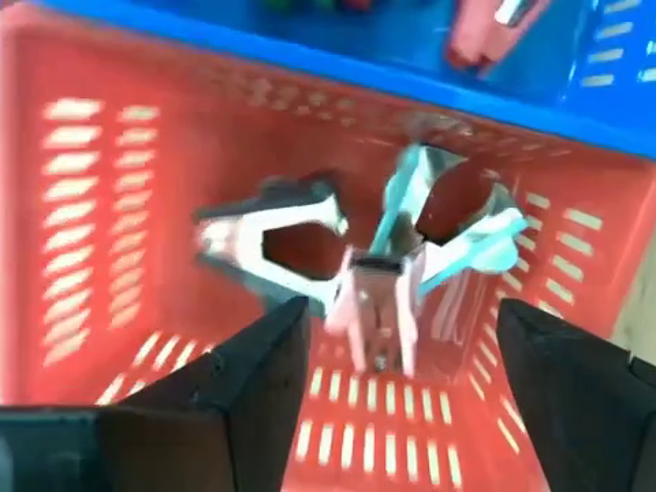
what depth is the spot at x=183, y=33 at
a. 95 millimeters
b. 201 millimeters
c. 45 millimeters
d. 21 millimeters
a. 95 millimeters
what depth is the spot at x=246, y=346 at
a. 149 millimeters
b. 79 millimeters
b. 79 millimeters
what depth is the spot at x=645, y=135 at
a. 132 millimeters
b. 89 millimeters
b. 89 millimeters
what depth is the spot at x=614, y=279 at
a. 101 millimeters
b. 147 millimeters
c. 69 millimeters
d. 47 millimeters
a. 101 millimeters
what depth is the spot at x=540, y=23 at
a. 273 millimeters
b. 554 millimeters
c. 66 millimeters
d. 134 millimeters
d. 134 millimeters
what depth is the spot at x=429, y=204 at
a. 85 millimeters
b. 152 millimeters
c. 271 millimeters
b. 152 millimeters
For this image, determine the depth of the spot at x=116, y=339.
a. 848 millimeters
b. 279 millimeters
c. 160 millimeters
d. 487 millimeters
c. 160 millimeters
